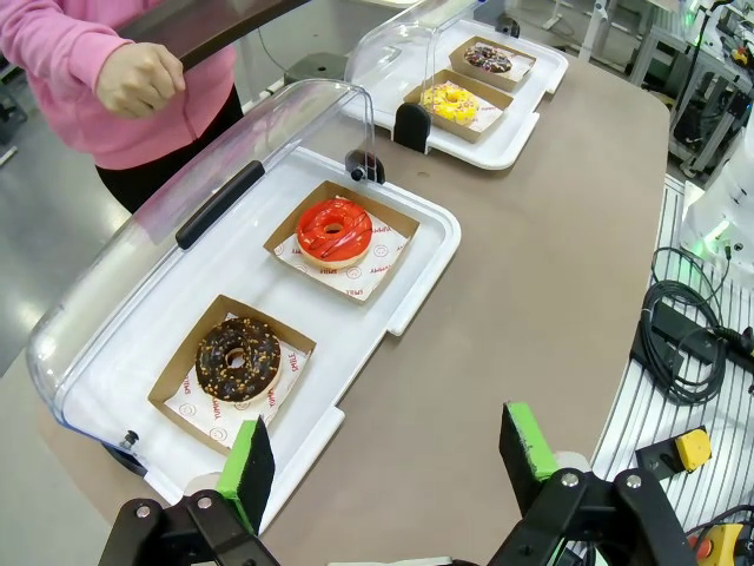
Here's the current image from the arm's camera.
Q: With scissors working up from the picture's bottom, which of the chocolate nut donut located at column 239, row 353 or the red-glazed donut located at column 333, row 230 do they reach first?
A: the chocolate nut donut
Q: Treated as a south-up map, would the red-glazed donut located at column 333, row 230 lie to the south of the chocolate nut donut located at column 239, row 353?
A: yes
